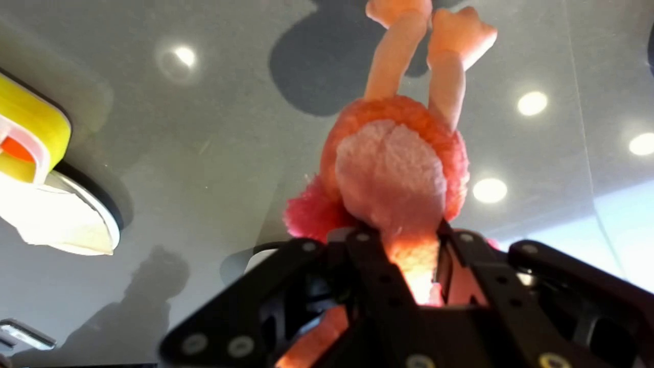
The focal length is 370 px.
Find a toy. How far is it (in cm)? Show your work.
Pixel: (389, 183)
Edges: (333, 127), (467, 160)
Size in the image = √((467 - 333)² + (160 - 127)²) = 138 px
True size ≈ 5.8 cm
Distance from the camera = focal length · true size / size in the image = 370 · 5.8 / 138 = 15.6 cm
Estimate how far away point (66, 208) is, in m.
0.51
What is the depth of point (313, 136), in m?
0.40
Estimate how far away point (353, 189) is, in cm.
15.0
